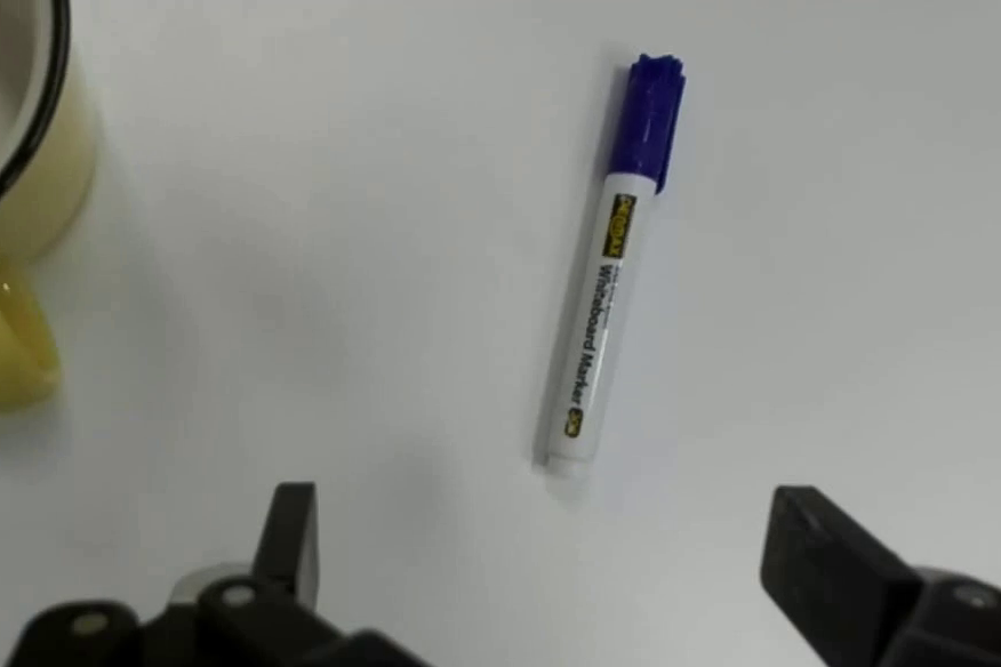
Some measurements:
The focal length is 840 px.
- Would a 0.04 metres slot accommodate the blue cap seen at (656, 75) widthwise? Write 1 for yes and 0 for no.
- 1
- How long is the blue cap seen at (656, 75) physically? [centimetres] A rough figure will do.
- 3 centimetres
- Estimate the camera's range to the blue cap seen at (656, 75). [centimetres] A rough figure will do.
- 25 centimetres
